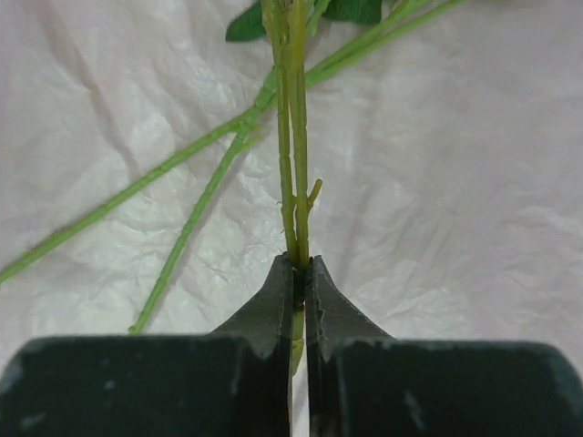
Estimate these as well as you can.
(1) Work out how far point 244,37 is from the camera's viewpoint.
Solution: roughly 187 mm
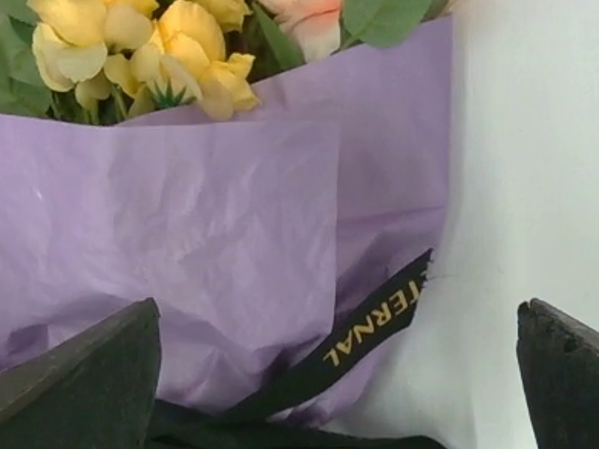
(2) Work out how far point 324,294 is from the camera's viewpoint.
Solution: roughly 254 mm
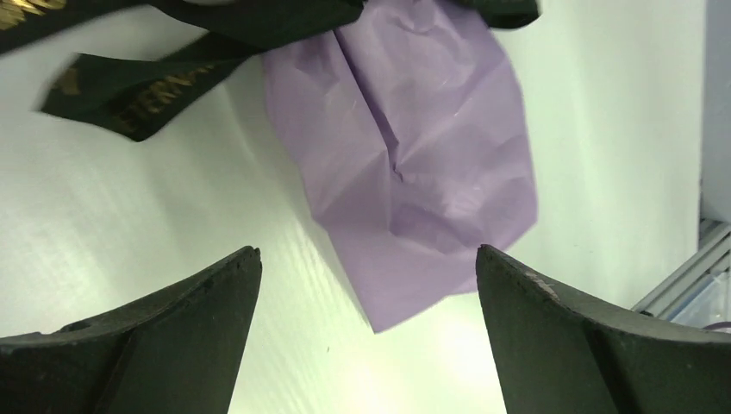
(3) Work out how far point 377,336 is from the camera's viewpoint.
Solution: roughly 251 mm
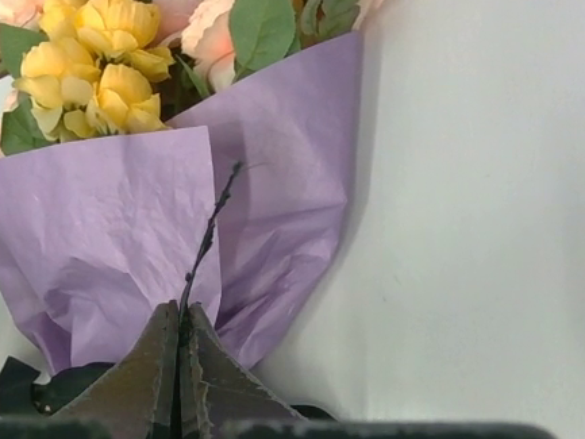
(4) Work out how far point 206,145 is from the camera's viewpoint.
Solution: roughly 272 mm
